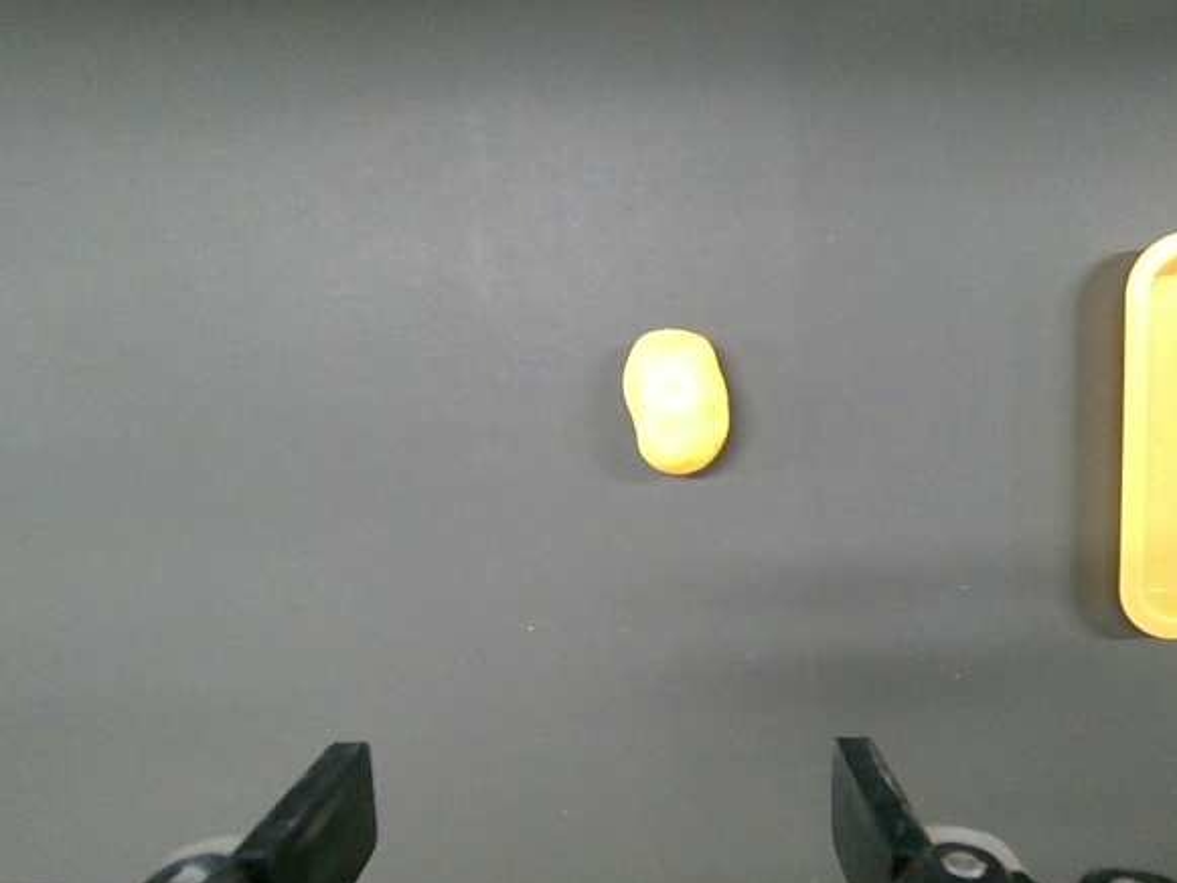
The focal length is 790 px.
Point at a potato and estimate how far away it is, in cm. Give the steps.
Location: (677, 402)
Edges: (660, 331), (695, 472)
Size in the image = sqrt((695 - 660)^2 + (472 - 331)^2) = 145 px
Actual size: about 9.2 cm
Depth = focal length * actual size / size in the image = 790 * 9.2 / 145 = 50.1 cm
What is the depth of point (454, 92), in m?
0.515
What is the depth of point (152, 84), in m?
0.523
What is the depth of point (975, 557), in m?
0.544
